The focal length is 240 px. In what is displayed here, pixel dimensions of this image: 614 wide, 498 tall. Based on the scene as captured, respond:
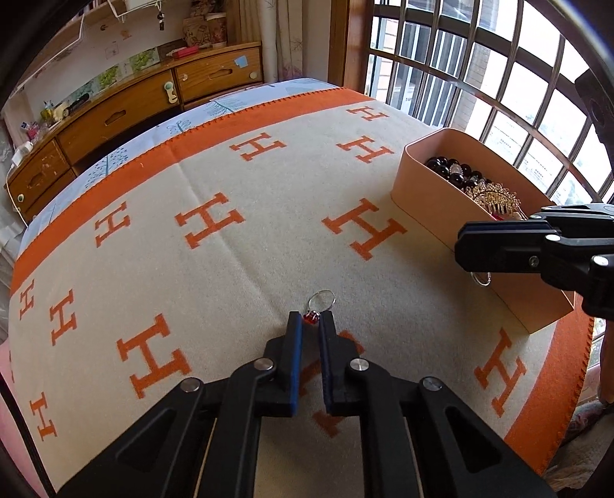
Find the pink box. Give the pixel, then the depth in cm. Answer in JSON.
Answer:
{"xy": [422, 191], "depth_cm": 15.3}

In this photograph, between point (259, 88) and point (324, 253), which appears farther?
point (259, 88)

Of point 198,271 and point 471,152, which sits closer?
point 198,271

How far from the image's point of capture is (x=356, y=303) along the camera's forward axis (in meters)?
0.137

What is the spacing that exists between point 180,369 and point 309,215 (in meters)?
0.137

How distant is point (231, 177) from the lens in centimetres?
20.0

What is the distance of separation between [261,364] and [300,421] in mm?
54

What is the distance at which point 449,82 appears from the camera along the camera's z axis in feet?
1.349

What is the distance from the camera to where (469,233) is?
0.086 meters

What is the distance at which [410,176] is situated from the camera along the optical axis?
15.4cm

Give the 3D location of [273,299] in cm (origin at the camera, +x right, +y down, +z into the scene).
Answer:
(-1.9, 2.4, 13.8)

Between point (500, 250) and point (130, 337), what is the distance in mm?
212

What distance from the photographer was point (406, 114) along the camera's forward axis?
0.967ft

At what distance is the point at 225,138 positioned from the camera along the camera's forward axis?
0.241 meters

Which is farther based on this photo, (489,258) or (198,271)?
(198,271)

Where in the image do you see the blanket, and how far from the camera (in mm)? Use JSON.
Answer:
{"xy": [238, 245], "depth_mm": 160}

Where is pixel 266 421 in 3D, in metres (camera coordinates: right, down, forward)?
(-0.021, 0.084, 0.101)

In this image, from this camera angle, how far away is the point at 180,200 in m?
0.186

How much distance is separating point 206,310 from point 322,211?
0.356 feet

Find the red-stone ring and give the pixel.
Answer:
[320, 304]
